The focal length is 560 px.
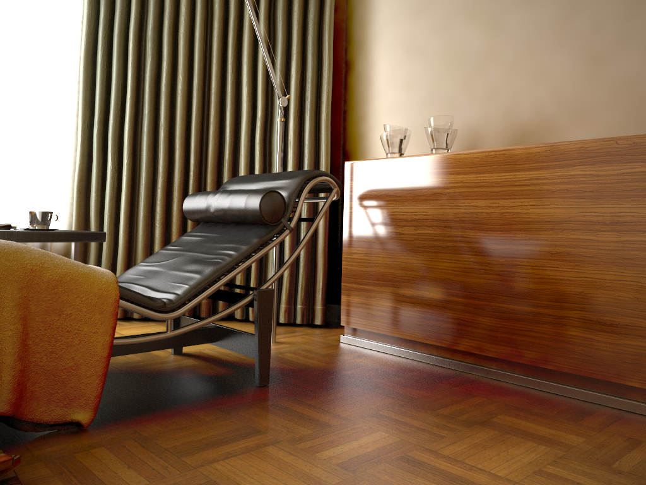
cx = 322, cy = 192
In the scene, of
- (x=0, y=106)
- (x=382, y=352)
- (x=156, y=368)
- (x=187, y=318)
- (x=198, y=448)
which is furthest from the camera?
(x=0, y=106)

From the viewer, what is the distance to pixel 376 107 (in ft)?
10.7

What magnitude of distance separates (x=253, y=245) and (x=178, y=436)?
2.31 ft

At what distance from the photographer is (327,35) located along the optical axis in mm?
3270

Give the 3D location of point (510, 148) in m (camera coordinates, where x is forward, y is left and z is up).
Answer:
(2.15, -0.72, 0.17)

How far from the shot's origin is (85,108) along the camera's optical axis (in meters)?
3.27

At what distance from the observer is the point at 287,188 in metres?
2.17

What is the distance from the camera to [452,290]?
2.30m

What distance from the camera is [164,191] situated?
3.22 metres

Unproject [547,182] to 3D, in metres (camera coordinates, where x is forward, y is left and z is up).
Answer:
(2.03, -0.82, 0.03)

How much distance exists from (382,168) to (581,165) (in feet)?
3.00

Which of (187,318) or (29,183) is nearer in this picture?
(187,318)

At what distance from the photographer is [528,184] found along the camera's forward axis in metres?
2.08

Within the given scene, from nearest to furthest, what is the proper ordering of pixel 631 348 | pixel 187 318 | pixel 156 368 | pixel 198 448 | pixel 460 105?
pixel 198 448
pixel 631 348
pixel 156 368
pixel 187 318
pixel 460 105

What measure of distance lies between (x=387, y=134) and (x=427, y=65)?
553 millimetres

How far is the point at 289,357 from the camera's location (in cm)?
241

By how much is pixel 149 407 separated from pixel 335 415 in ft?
1.88

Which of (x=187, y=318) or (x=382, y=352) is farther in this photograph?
(x=382, y=352)

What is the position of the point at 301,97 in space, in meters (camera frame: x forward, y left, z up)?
(3.31, 0.13, 0.56)

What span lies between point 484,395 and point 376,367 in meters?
0.48

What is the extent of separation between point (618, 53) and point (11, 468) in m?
2.47

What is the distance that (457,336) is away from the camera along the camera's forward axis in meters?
2.27
